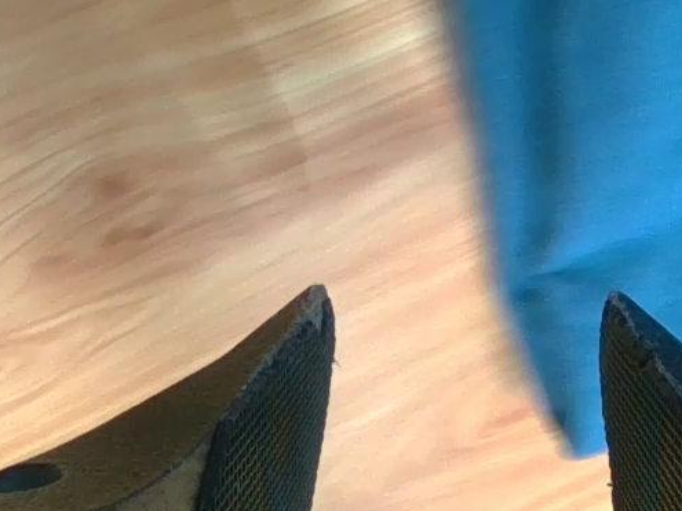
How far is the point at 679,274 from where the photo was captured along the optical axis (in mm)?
193

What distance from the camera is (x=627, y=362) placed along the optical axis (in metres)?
0.12

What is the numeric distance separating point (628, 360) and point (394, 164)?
6.8 centimetres

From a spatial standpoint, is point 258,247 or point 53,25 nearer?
point 53,25

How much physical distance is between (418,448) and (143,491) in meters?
0.16

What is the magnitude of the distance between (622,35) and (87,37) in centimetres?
9.0

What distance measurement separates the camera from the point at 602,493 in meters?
0.26

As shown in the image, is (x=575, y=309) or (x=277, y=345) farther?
(x=575, y=309)

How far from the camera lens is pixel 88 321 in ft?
0.58

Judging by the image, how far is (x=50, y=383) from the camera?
7.31 inches

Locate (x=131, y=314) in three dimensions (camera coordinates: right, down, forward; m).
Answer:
(-0.039, 0.011, 0.179)

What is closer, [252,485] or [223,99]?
[252,485]

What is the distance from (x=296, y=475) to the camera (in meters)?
0.12

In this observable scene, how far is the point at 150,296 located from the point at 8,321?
25mm

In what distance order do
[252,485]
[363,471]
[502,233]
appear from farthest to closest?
[363,471]
[502,233]
[252,485]

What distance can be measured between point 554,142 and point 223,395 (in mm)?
93

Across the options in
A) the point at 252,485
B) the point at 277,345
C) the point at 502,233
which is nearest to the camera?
the point at 252,485

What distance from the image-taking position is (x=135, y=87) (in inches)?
5.88

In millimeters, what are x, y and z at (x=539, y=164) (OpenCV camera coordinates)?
(39, -18, 172)

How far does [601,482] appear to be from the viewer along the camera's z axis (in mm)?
255

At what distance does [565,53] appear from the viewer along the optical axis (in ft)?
0.51

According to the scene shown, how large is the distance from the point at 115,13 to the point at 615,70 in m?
0.09

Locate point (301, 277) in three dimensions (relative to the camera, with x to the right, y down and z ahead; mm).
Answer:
(-7, 4, 182)
